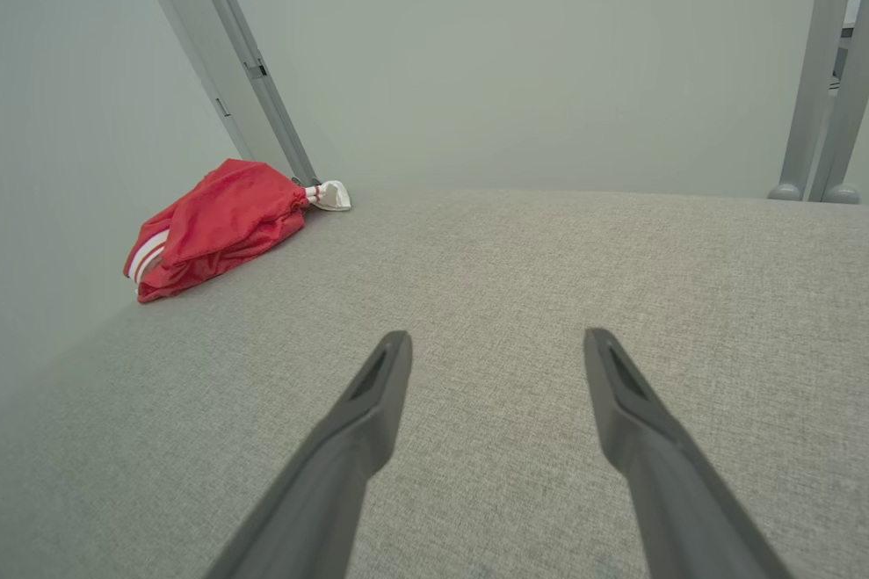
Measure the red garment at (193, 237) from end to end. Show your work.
Physical size ≈ 19.2 cm
Edges: (130, 277), (288, 179)
Size in the image = sqrt((288 - 130)^2 + (277 - 179)^2) = 186 px
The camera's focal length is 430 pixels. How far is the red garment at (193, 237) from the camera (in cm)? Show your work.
Depth = focal length * physical size / size in the image = 430 * 19.2 / 186 = 44.4 cm
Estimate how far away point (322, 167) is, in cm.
103.2
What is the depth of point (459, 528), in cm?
18.9
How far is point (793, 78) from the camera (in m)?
0.523
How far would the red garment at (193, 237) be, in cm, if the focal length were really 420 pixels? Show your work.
Depth = focal length * physical size / size in the image = 420 * 19.2 / 186 = 43.4 cm
